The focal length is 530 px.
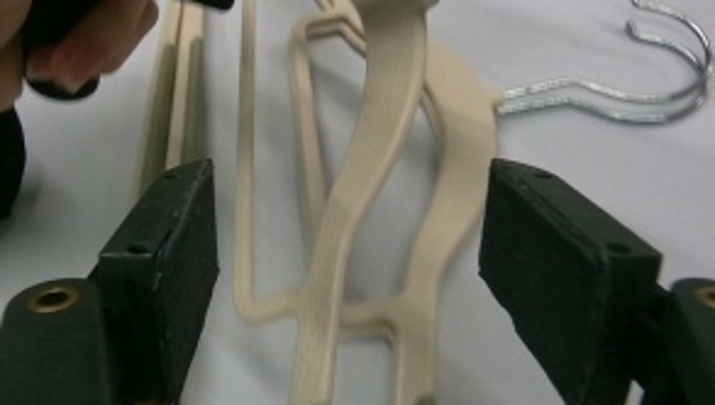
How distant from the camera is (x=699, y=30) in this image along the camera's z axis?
21.5 centimetres

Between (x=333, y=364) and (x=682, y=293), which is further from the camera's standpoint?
(x=333, y=364)

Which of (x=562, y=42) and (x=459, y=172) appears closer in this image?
(x=459, y=172)

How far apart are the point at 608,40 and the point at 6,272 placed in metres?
0.26

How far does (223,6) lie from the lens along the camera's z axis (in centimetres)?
12.9

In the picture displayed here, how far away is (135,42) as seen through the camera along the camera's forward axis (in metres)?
0.15

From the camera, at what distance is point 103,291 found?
0.07 metres

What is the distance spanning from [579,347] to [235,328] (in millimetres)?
119

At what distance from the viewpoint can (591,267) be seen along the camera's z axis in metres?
0.07

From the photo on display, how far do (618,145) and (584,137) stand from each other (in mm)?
11

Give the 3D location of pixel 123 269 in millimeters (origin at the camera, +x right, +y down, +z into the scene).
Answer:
(-30, 9, 66)

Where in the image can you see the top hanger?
[386, 57]

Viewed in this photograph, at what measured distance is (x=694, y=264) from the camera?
0.16 meters

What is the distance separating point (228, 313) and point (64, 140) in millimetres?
130

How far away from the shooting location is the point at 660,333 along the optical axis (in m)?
0.07

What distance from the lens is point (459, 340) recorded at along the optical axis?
16.0 cm

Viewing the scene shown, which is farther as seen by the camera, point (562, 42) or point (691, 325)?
point (562, 42)

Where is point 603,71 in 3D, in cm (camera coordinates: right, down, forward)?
(9.5, -5.1, 21.2)
